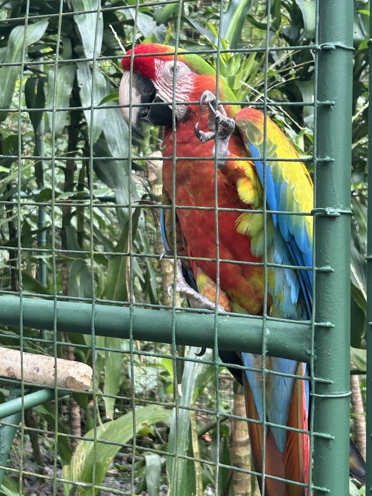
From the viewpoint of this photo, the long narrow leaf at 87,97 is 54.6 in away.
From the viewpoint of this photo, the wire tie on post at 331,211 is 32.7 in away.
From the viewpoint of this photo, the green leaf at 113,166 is 60.2 in away.
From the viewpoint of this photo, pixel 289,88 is 59.3 in away.
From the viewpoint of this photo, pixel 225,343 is 33.9 in away.
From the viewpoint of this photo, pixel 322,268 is 32.9 in away.
